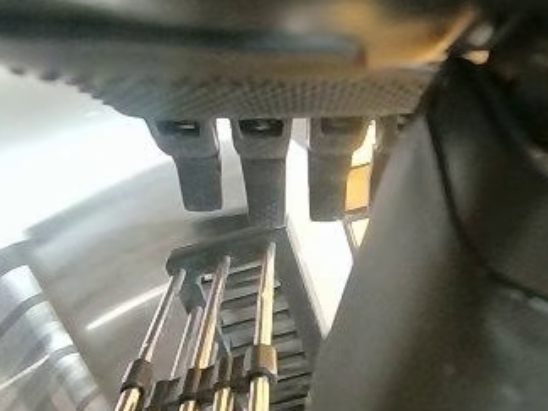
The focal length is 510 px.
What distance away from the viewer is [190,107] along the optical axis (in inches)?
3.31

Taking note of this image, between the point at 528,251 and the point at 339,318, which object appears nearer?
the point at 528,251

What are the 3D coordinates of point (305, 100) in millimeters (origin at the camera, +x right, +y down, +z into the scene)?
(5, -15, 78)

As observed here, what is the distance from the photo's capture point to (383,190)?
6.1 centimetres

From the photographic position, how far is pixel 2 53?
0.213 ft

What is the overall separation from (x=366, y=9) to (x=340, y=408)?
48mm

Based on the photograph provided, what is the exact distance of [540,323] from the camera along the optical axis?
4.7cm

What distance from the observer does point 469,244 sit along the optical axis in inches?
1.91

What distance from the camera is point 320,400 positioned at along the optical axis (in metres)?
0.070

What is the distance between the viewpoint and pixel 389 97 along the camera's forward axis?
2.98 inches

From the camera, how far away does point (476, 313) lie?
0.049 meters

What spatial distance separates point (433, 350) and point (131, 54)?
0.047 meters

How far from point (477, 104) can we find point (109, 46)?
1.58 inches

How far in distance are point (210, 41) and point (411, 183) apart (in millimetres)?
26

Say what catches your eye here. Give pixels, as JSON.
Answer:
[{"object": "dish rack", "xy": [191, 405]}]

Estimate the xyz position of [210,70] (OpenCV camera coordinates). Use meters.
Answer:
(-0.008, -0.016, 0.066)

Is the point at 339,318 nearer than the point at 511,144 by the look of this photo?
No

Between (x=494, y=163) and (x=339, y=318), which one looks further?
(x=339, y=318)
